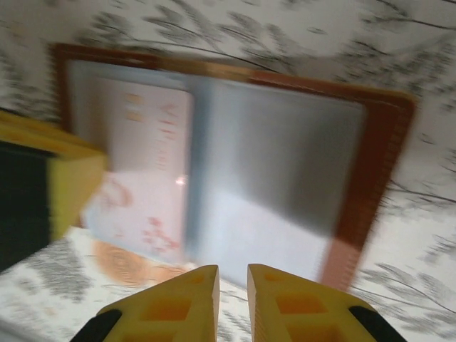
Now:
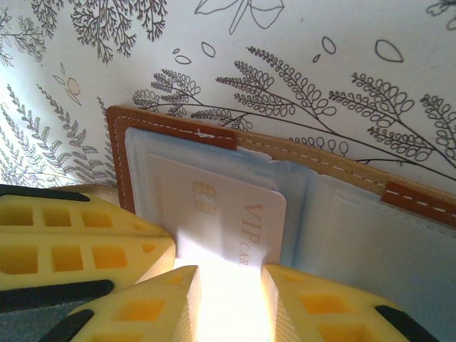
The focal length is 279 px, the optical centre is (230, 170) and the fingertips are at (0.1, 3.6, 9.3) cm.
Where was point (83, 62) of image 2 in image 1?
[30, 6]
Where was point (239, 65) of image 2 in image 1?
[161, 8]
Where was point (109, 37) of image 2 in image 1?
out of view
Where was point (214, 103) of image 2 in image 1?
[142, 37]
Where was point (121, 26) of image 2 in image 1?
out of view
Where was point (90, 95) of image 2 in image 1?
[33, 36]
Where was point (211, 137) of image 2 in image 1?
[140, 62]
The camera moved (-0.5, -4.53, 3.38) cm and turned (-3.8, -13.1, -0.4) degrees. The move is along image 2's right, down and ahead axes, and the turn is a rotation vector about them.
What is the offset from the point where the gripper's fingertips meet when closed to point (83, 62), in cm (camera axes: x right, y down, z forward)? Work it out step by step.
Same point in image 1: (30, 6)
Lens distortion: small
With the camera's turn undone = (30, 6) rotated by (3.8, 13.1, 0.4) degrees = (110, 1)
Shift in y = 1 - 62 = -61 px
Pixels from centre = 1 - 170 = -169 px
Depth = (focal length × move down - pixels from centre × move ahead) / shift = (279 × (-4.53) - (-169) × 3.38) / (-61) = (-1263.87 - (-571.22)) / (-61) = -692.65 / (-61) = 11.4 cm
Right of the camera = (x - centre x) × depth / focal length = (83 - 230) × 11.4 / 279 = -6.0 cm
Down from the camera = (y - centre y) × depth / focal length = (62 - 170) × 11.4 / 279 = -4.4 cm
Offset = (right, down, depth) - fingertips = (-6.0, -4.4, 11.4) - (0.1, 3.6, 9.3) = (-6.1, -8.0, 2.1) cm
Between the fingers? no
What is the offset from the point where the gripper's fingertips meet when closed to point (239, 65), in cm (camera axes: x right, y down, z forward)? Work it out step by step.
Same point in image 1: (161, 8)
Lens distortion: small
With the camera's turn undone = (161, 8) rotated by (3.8, 13.1, 0.4) degrees = (226, -13)
Shift in y = -13 - 65 = -78 px
Pixels from centre = -13 - 170 = -183 px
Depth = (focal length × move down - pixels from centre × move ahead) / shift = (279 × (-4.53) - (-183) × 3.38) / (-78) = (-1263.87 - (-618.54)) / (-78) = -645.33 / (-78) = 8.3 cm
Right of the camera = (x - centre x) × depth / focal length = (239 - 230) × 8.3 / 279 = 0.3 cm
Down from the camera = (y - centre y) × depth / focal length = (65 - 170) × 8.3 / 279 = -3.1 cm
Offset = (right, down, depth) - fingertips = (0.3, -3.1, 8.3) - (0.1, 3.6, 9.3) = (0.2, -6.7, -1.0) cm
Between the fingers? no
